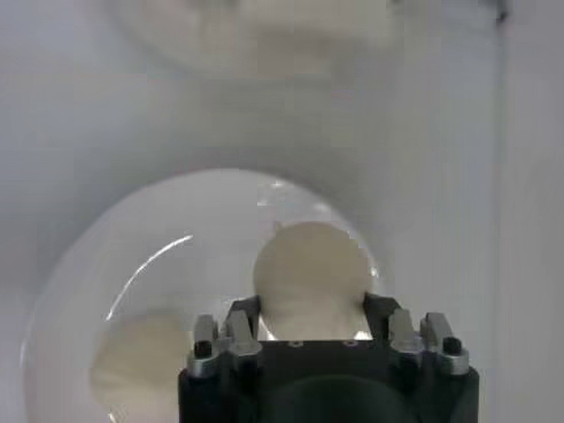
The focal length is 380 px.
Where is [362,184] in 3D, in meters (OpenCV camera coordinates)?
(0.085, -0.028, 0.395)

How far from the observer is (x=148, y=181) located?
1.084 feet

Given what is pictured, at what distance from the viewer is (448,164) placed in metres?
0.431

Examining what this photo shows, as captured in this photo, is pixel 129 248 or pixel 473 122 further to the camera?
pixel 473 122

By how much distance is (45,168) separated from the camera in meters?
0.308

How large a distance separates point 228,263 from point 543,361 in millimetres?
354

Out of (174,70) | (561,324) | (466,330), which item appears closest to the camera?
(174,70)

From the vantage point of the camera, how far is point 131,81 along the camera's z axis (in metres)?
0.330

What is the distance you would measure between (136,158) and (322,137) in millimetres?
176

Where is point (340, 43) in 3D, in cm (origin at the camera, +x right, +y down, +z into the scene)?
(6.1, -17.5, 39.3)

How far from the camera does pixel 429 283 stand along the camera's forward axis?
16.37 inches

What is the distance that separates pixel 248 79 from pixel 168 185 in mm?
131

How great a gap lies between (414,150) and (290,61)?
0.165 m

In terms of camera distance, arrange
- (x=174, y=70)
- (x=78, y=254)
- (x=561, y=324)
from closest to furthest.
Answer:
(x=78, y=254) → (x=174, y=70) → (x=561, y=324)

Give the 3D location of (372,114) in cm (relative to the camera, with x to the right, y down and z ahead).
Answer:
(9.7, -10.3, 40.2)

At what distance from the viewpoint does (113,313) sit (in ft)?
1.013

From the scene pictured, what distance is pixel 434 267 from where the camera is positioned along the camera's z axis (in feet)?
1.374

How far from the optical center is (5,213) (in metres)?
0.298

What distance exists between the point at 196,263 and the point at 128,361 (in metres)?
0.094

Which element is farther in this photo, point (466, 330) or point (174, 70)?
point (466, 330)

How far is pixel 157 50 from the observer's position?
0.338 m

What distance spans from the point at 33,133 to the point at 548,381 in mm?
545
